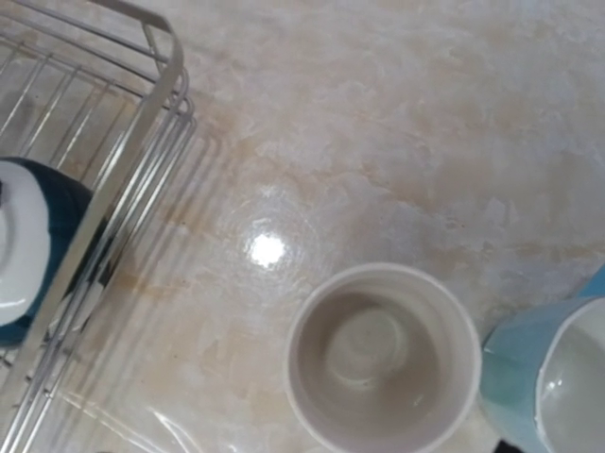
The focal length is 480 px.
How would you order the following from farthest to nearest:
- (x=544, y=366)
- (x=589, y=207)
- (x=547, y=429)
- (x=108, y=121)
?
(x=108, y=121) > (x=589, y=207) > (x=547, y=429) > (x=544, y=366)

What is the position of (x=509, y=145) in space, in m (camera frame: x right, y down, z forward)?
(0.142, -0.054, 0.304)

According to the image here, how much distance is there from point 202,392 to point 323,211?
136 mm

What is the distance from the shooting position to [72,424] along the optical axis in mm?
287

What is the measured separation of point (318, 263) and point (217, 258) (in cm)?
6.3

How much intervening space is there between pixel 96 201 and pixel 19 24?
258 millimetres

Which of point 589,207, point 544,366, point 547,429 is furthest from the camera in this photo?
point 589,207

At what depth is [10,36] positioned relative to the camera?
0.344m

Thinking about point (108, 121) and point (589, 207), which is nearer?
point (589, 207)

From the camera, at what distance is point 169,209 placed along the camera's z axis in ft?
1.013

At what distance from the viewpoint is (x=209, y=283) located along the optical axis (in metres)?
0.299

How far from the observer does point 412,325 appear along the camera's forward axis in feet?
0.940

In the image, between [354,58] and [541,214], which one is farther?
[354,58]

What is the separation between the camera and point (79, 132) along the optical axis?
32.3 centimetres

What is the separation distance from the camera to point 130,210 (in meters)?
0.308

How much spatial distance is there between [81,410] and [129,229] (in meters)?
0.123

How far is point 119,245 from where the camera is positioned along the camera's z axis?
11.99 inches

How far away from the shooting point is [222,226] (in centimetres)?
30.5

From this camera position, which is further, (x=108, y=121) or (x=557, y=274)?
(x=108, y=121)

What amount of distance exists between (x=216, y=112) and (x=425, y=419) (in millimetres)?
230

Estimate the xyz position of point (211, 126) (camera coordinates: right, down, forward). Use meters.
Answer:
(-0.058, -0.067, 0.317)

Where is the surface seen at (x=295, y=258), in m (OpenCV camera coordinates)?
(-0.001, 0.019, 0.299)

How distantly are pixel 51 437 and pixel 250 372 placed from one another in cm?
14.5
